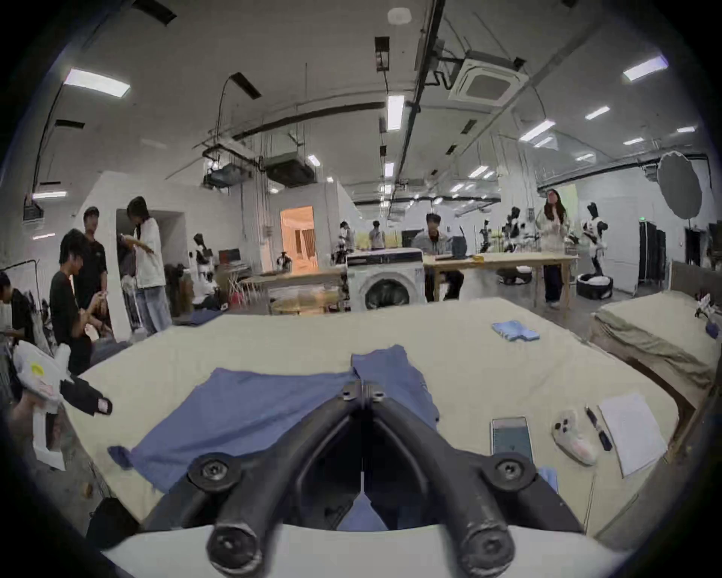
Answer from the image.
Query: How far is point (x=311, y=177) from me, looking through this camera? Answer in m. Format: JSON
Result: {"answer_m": 5.925}
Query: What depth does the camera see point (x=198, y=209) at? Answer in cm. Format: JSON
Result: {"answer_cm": 417.6}
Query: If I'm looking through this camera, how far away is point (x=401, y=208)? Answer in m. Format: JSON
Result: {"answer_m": 8.984}
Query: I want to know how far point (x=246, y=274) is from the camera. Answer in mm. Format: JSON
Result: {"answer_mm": 5668}
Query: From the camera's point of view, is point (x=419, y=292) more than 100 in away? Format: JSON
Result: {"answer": false}
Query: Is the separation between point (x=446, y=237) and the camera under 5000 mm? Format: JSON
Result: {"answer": true}
